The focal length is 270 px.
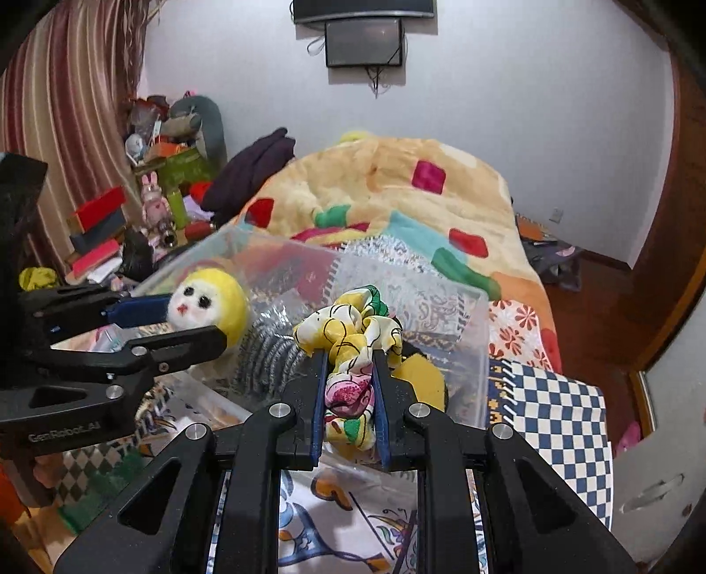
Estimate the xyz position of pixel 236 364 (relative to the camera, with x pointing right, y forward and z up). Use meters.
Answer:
(-0.070, 0.161, -0.046)

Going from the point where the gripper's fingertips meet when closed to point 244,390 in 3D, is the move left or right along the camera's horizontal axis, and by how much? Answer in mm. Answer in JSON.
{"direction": "left", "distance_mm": 68}

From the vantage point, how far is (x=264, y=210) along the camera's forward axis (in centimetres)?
66.5

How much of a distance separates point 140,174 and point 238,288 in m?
1.785

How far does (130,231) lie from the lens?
0.641 metres

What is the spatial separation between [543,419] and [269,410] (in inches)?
9.11

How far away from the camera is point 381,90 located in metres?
1.133

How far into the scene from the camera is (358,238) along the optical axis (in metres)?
0.377

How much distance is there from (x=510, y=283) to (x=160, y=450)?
502 millimetres

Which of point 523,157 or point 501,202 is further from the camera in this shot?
point 523,157

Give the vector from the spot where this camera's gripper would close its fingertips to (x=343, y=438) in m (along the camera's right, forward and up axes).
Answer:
(-0.002, -0.033, -0.020)

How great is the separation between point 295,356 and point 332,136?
1531 millimetres

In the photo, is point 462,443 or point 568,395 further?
point 568,395

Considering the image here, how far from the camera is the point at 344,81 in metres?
1.135

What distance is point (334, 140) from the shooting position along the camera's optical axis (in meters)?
1.390

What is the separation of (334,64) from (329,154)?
811mm

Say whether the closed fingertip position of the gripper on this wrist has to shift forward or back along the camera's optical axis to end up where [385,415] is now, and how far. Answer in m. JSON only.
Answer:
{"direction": "back", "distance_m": 0.049}

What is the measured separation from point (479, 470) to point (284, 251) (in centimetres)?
24.2

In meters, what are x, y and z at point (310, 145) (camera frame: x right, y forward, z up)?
(-0.203, 1.439, 0.871)

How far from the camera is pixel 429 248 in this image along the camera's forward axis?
0.432m

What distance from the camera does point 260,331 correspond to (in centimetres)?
16.5

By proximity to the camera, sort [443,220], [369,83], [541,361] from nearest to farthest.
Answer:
[541,361] → [443,220] → [369,83]

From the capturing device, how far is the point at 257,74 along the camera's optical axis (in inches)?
45.80

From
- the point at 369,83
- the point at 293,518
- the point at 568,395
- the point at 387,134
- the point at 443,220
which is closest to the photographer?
the point at 293,518

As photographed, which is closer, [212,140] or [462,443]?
[462,443]

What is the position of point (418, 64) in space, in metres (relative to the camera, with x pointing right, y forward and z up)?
(0.372, 0.979, 1.155)

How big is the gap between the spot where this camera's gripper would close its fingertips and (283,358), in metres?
0.048
